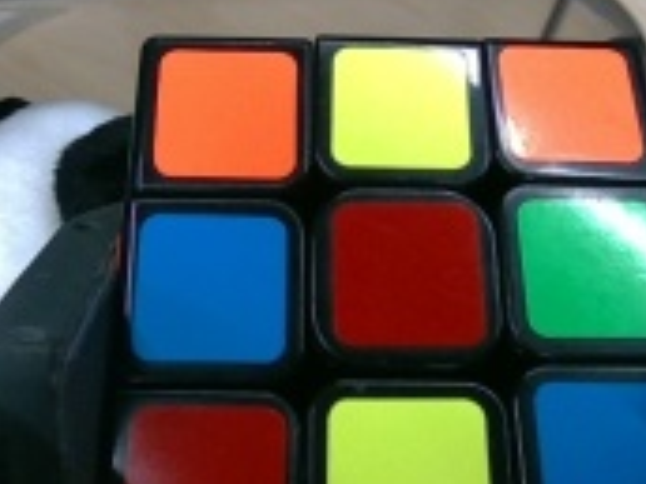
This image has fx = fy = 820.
Looking at this photo, what's the depth of the spot at [407, 5]? 0.219 m
Looking at this photo, what's the depth of the spot at [24, 189]? 0.186 m
Looking at this photo, what's the depth of the spot at [602, 35]? 0.207 m
Looking at this photo, what's the depth of the spot at [92, 50]? 0.220 m
Looking at this photo, what's the depth of the spot at [13, 234]? 0.180 m
Looking at this photo, what's the depth of the spot at [215, 16]? 0.217 m
depth from camera for the spot at [268, 28] 0.221 m
